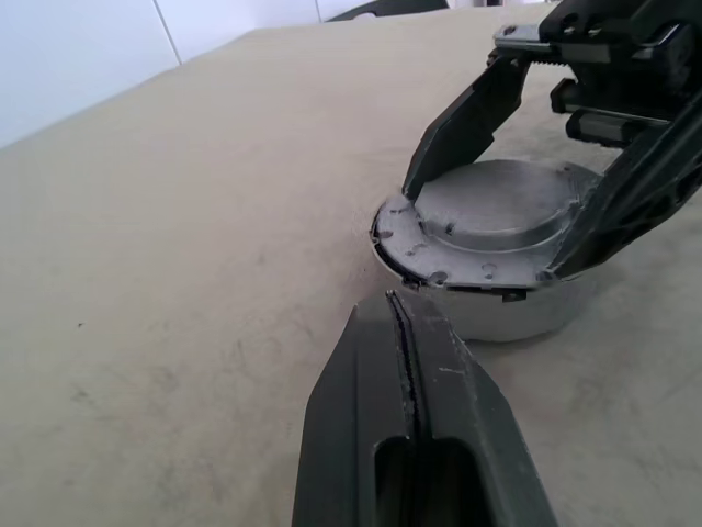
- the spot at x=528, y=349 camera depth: 14.5 centimeters.
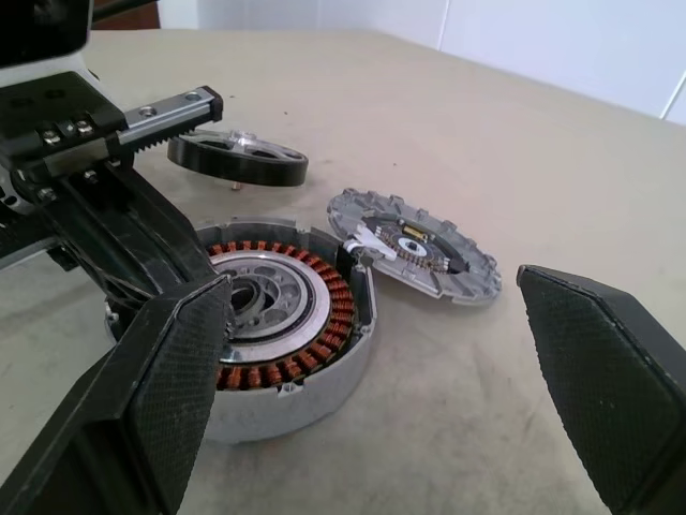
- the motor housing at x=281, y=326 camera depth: 12.0 centimeters.
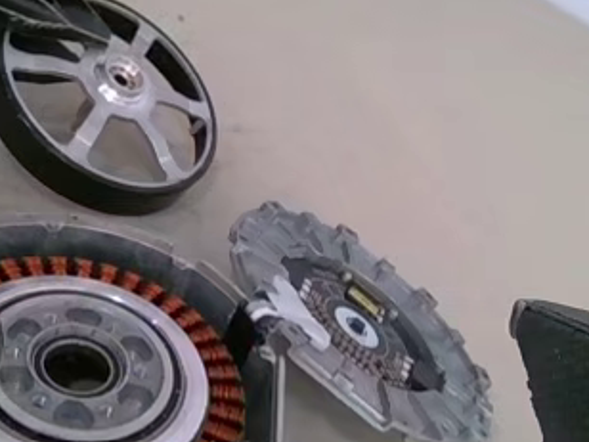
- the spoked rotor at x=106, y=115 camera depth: 20.2 centimeters.
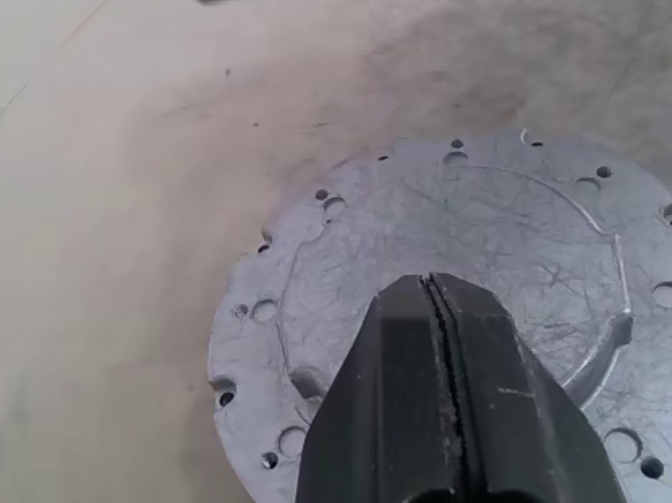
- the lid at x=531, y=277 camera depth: 11.0 centimeters.
